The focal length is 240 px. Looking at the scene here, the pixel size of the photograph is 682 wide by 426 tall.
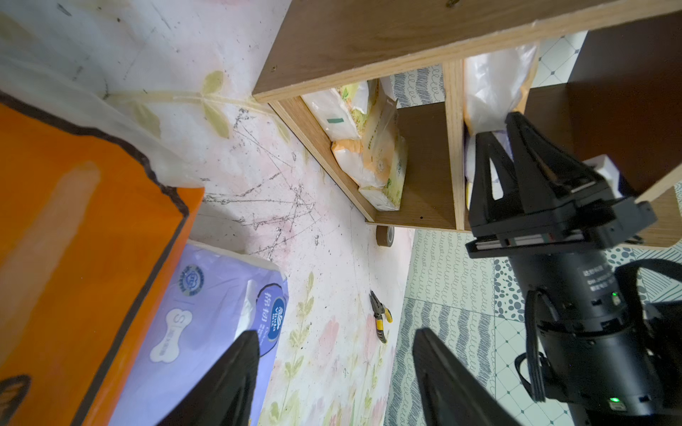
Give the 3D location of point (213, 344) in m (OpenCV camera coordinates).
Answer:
(-0.067, 0.070, 0.129)

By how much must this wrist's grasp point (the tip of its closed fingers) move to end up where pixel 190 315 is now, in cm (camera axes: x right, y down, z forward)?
(-7.2, 0.0, 2.3)

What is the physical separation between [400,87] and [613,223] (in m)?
0.569

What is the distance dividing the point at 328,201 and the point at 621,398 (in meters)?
0.305

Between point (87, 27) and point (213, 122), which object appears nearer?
point (87, 27)

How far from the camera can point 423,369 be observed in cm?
8.9

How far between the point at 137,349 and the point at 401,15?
233mm

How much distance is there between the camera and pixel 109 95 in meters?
0.137

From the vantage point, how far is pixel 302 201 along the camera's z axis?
0.975ft

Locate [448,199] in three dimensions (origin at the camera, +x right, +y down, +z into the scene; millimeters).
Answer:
(194, -13, 417)

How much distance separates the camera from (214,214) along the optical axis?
19.7 centimetres

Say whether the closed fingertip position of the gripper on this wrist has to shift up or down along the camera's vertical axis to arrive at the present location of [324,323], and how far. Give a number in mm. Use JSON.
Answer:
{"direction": "down", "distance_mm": 110}

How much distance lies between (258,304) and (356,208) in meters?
0.303

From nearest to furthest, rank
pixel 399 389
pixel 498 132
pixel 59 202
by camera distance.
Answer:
pixel 59 202
pixel 498 132
pixel 399 389

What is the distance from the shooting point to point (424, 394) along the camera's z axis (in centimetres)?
8.8

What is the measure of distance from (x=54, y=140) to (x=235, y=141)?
143 mm

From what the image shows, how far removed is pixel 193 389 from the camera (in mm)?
65

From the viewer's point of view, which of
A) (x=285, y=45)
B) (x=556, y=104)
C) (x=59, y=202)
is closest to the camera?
(x=59, y=202)

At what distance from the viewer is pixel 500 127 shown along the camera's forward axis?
201mm

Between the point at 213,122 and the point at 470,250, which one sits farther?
the point at 470,250

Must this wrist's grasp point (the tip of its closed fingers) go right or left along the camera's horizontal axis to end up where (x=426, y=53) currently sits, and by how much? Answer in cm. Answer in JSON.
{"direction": "right", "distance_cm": 5.6}

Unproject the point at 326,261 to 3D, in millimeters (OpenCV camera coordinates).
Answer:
(-14, 75, 354)

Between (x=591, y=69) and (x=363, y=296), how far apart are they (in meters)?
0.478

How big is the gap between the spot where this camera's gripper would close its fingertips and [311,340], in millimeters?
263

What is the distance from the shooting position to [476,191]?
8.22 inches

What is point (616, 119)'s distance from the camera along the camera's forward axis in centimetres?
26.0

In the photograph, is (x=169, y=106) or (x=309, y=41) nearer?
(x=169, y=106)
